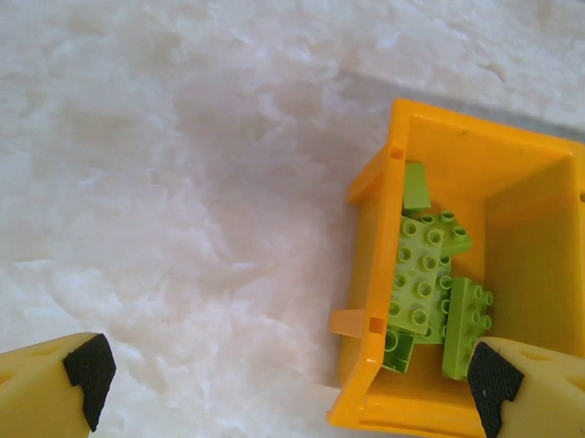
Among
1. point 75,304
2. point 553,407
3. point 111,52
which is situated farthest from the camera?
point 111,52

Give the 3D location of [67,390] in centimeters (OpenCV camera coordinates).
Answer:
(-4.8, 3.7, 7.6)

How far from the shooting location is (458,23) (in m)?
0.329

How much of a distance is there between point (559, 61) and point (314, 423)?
374 millimetres

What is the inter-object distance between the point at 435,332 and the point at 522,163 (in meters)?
0.120

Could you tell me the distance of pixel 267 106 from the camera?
27.8 centimetres

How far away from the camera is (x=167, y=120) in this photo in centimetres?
26.2

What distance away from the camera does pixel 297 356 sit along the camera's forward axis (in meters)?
0.233

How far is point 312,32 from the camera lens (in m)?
0.302

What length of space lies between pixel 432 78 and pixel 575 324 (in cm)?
21.3

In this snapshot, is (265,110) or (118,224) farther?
(265,110)

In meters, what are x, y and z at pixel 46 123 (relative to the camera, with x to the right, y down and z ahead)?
(-0.171, -0.067, 0.248)

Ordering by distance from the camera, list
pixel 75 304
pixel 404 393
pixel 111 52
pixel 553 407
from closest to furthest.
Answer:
1. pixel 553 407
2. pixel 404 393
3. pixel 75 304
4. pixel 111 52

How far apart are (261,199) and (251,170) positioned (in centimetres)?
2.3

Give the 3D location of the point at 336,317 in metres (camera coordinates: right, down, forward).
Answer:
(0.027, 0.061, 0.224)

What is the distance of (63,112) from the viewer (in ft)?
0.828

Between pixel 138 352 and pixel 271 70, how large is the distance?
8.81 inches

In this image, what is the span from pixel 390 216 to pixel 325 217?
82 mm

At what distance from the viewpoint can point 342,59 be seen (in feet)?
0.982

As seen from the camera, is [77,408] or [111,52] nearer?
[77,408]

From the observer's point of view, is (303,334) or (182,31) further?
(182,31)

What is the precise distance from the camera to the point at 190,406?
21.6cm

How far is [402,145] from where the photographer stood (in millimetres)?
195
